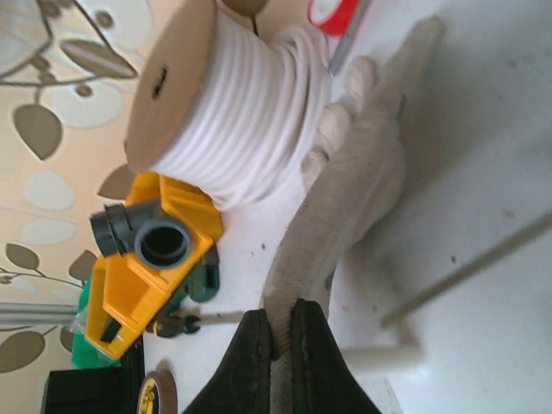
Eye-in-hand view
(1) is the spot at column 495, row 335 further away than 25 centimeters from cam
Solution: no
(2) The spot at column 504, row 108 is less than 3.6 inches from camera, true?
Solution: no
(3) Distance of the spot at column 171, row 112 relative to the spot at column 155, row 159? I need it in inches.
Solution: around 1.6 inches
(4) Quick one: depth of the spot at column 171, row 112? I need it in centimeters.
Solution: around 26.7 centimeters
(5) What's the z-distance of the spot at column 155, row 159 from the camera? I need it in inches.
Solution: around 10.7 inches
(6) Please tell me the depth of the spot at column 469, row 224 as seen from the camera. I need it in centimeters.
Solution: around 17.8 centimeters
